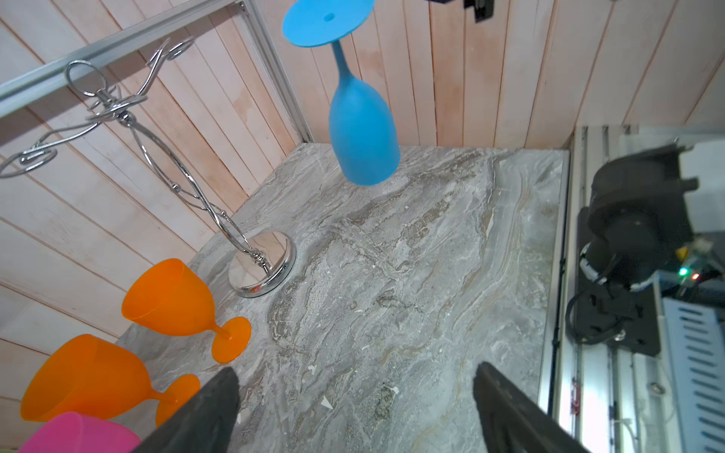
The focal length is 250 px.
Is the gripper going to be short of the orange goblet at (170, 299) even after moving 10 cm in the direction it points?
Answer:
Yes
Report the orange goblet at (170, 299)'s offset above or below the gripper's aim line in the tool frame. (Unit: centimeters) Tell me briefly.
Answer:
It's 11.7 cm down.
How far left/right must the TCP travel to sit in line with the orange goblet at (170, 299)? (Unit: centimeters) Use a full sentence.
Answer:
Seen from the wrist camera, the orange goblet at (170, 299) is offset from the fingertips by 22.2 cm to the left.
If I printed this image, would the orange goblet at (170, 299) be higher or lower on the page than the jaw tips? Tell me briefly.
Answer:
In the image, the orange goblet at (170, 299) appears higher than the jaw tips.
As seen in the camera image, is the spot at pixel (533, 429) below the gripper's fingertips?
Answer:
Yes.
